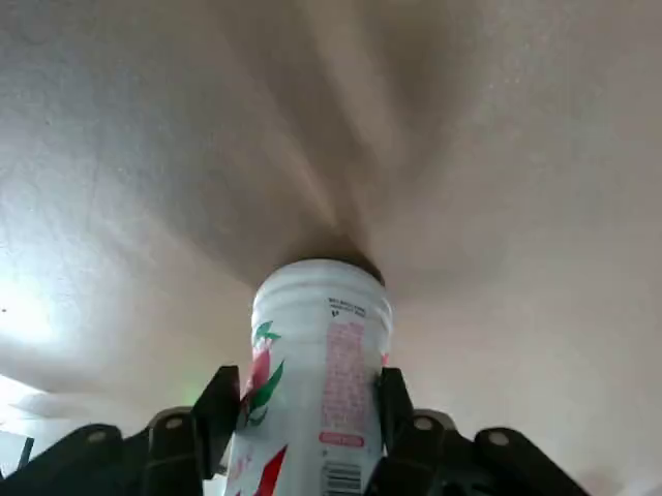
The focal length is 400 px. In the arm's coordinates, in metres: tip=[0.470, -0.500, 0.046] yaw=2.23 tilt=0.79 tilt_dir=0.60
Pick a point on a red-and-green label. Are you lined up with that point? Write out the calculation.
Red-and-green label: at (328, 383)
Going straight down, the gripper lands at: (323, 272)
Gap right in the picture ≈ 0.008 m
Gap up in the picture ≈ 0.022 m (measured in the arm's xy plane; from this camera angle, the point appears below the landing spot)
Picture right, in the arm's axes = (cos(yaw), sin(yaw)) = (cos(2.23), sin(2.23)) = (-0.612, 0.790)
Picture up, in the arm's axes = (-sin(yaw), cos(yaw)) = (-0.790, -0.612)
Move = gap right × picture right + gap up × picture up = 0.008 × (-0.612, 0.790) + 0.022 × (-0.790, -0.612) = (-0.022, -0.007) m
Goal = tip + move = (0.470, -0.500) + (-0.022, -0.007) = (0.448, -0.507) m
Distance to move = √((-0.022)² + (-0.007)²) = 0.023 m
Lined up (within 0.02 m)? 0.023 ≥ 0.02, so no
